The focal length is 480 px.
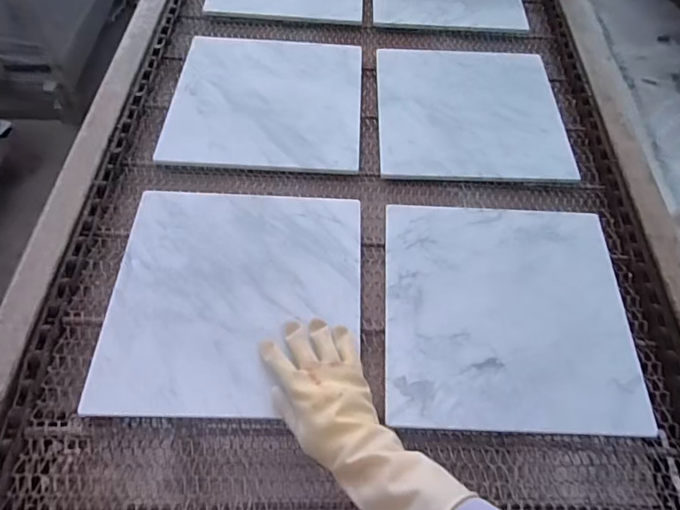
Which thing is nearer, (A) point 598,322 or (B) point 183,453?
(B) point 183,453

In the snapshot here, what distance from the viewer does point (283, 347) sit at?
0.555 meters

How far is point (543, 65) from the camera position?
0.850m

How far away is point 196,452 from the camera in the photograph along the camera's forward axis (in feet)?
1.679

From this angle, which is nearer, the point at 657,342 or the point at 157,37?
the point at 657,342

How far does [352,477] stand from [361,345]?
0.165 m

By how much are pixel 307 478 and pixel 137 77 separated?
691 millimetres

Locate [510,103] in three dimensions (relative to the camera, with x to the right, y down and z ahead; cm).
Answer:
(28.4, -25.1, 78.0)

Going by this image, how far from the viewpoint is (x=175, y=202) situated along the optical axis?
2.183ft

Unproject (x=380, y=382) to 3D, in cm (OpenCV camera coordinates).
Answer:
(4.8, 15.0, 55.6)

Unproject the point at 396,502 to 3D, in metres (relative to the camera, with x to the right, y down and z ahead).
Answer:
(0.048, 0.208, 0.399)

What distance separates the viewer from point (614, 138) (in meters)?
0.759

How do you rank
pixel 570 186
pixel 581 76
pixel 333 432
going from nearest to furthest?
pixel 333 432 → pixel 570 186 → pixel 581 76

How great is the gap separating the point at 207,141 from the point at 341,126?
20.4 centimetres

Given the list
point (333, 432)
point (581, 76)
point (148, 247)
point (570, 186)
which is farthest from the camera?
point (581, 76)

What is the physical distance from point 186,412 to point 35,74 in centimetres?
145.4

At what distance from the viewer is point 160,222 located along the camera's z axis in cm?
64.9

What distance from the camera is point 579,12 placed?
3.043 ft

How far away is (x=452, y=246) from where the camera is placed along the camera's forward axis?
64.1 centimetres

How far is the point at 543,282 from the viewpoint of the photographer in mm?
603

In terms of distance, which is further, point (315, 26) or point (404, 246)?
point (315, 26)

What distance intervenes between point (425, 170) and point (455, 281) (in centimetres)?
18.8

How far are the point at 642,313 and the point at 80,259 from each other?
723mm
